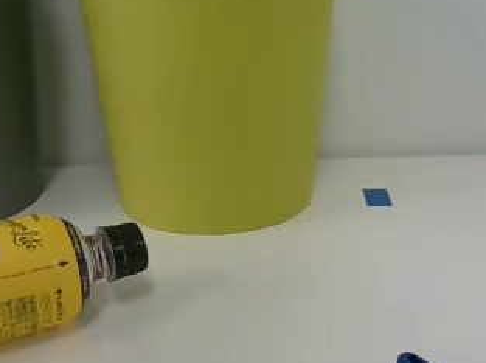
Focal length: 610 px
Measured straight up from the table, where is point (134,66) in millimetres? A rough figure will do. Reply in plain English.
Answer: Measured up from the table, point (134,66) is at 125 millimeters.
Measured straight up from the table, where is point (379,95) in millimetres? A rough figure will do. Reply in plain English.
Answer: Measured up from the table, point (379,95) is at 60 millimeters.
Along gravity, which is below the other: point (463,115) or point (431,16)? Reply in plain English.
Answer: Of point (463,115) and point (431,16), point (463,115) is lower.
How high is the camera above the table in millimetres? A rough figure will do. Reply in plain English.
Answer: The camera is 190 millimeters above the table.
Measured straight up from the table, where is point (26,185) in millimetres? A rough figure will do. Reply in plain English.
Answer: Point (26,185) is 18 millimeters above the table.
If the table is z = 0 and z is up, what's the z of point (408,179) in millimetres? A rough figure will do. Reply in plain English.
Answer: Relative to the table, the height of point (408,179) is 0 millimeters.
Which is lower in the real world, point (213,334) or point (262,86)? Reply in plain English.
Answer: Of point (213,334) and point (262,86), point (213,334) is lower.
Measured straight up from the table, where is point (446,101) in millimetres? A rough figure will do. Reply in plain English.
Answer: Measured up from the table, point (446,101) is at 52 millimeters.
